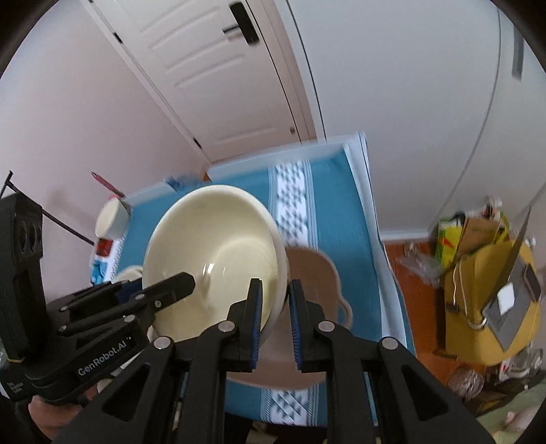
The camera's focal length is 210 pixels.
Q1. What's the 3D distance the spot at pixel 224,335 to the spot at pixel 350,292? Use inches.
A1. approx. 8.1in

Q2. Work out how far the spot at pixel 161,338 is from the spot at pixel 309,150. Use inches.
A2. approx. 13.1in

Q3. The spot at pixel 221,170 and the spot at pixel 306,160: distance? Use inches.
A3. approx. 6.1in

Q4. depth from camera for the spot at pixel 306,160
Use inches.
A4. approx. 13.5in

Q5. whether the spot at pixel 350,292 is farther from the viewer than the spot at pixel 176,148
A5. no

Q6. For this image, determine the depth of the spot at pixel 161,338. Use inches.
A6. approx. 2.6in

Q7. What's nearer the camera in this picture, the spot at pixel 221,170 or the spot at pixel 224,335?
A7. the spot at pixel 224,335

